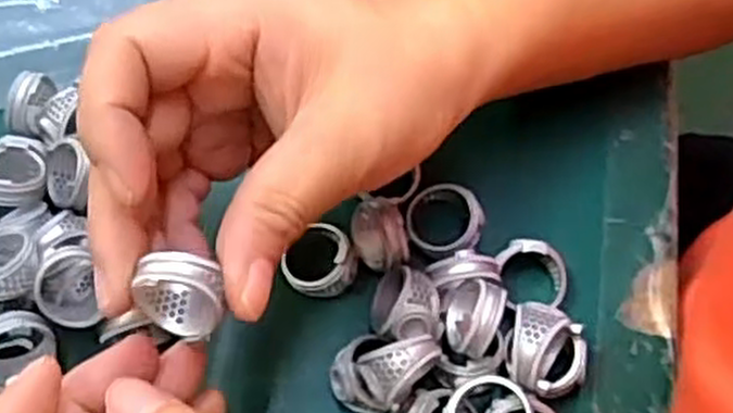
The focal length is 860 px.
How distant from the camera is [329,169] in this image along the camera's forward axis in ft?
0.731

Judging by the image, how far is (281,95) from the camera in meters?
0.221

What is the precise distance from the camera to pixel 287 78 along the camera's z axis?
21.9cm

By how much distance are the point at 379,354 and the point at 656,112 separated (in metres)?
0.153

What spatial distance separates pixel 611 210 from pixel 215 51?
17.3 cm

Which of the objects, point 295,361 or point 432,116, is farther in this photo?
point 295,361

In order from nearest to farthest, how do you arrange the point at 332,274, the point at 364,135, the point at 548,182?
the point at 364,135
the point at 332,274
the point at 548,182

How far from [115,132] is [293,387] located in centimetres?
12.4

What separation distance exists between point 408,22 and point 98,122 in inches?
3.55

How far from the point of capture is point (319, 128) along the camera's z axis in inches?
8.71

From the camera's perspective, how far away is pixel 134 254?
21.1cm

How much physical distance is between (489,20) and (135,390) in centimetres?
14.2

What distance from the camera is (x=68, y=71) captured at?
325 millimetres

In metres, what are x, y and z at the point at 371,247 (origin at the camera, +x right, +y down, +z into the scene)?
(0.001, 0.014, 0.302)

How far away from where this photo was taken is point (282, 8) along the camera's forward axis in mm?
218

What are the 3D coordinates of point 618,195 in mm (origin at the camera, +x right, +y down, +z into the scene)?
(89, -5, 327)

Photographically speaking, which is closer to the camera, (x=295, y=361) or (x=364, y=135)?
(x=364, y=135)

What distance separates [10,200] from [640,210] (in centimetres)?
22.1

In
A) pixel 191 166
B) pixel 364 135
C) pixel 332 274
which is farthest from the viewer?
pixel 332 274

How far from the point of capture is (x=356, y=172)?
0.227 metres

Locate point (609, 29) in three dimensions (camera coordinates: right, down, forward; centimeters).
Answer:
(7.8, -5.8, 29.0)

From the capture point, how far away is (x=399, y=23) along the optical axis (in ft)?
0.766

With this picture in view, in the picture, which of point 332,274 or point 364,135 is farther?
point 332,274
